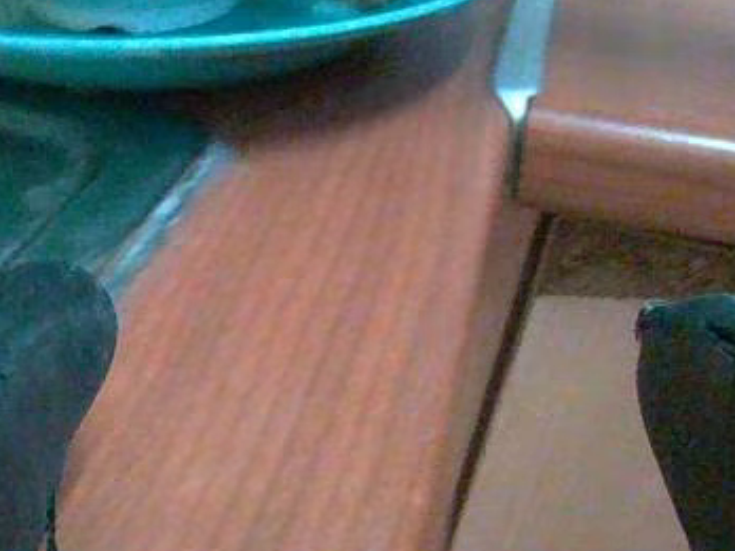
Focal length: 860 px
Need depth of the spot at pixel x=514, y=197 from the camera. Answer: Looks like 26.8 cm.
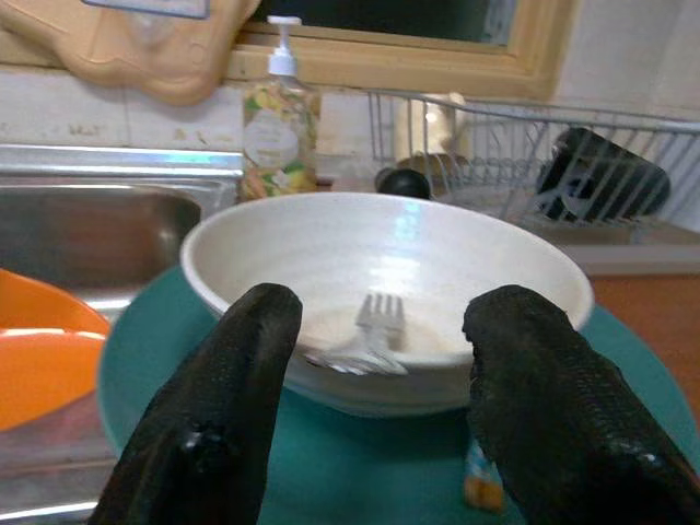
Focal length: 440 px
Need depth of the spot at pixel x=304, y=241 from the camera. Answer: Looks like 25.1 cm.
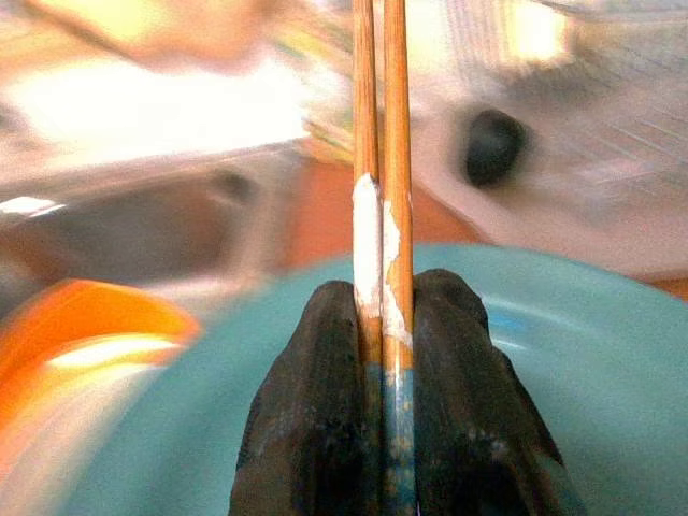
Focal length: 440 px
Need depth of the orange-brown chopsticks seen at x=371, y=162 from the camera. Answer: Looks like 9.7 cm.
